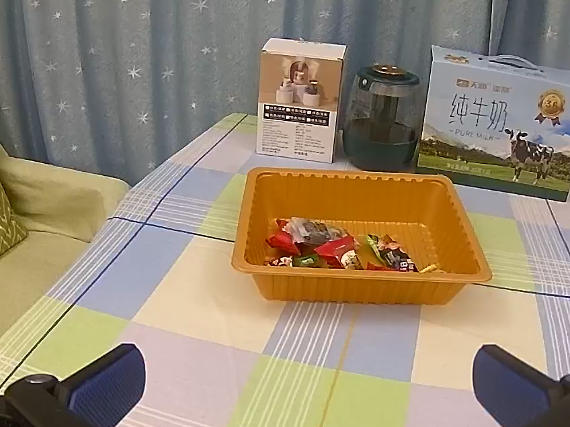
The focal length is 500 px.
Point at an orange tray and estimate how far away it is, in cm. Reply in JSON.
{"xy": [376, 203], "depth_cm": 68.1}
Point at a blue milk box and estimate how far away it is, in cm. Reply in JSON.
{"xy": [503, 121], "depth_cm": 75.4}
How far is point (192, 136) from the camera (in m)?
1.159
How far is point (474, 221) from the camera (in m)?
0.723
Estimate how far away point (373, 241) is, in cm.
62.5
